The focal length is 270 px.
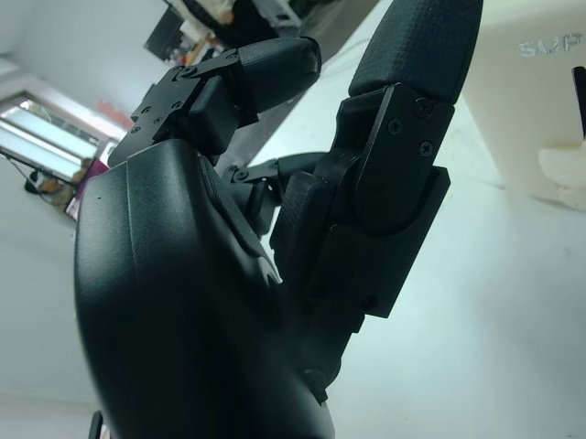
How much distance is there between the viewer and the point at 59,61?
2.751 m

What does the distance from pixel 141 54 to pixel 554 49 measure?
3.360 m

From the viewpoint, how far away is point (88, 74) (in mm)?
2824

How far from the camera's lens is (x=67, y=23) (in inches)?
99.72

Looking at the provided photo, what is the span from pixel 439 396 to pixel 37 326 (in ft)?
6.337

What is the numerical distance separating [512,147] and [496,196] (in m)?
0.068

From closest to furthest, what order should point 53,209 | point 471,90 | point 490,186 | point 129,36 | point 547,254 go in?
1. point 471,90
2. point 547,254
3. point 490,186
4. point 53,209
5. point 129,36

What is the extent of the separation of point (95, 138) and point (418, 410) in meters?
3.915

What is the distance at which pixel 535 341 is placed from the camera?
0.526ft

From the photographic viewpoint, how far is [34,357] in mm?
1341

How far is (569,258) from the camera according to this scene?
16.1 centimetres

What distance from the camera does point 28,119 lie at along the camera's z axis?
9.531ft

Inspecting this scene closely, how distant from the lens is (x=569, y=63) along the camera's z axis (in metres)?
0.084

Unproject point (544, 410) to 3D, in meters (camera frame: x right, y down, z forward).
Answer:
(0.146, 0.112, 0.146)

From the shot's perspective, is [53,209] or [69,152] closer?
[53,209]

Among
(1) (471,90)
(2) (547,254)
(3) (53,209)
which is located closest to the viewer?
(1) (471,90)

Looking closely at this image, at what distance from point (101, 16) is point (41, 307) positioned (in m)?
2.602

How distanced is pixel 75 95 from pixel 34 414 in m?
3.038

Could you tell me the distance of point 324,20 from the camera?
7.282ft

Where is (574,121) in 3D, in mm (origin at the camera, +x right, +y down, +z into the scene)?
(112, -35, 102)

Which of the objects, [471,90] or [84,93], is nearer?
[471,90]

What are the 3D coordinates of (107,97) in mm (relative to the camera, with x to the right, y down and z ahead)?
(-1950, -1254, 2956)

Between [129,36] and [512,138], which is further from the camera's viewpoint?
[129,36]
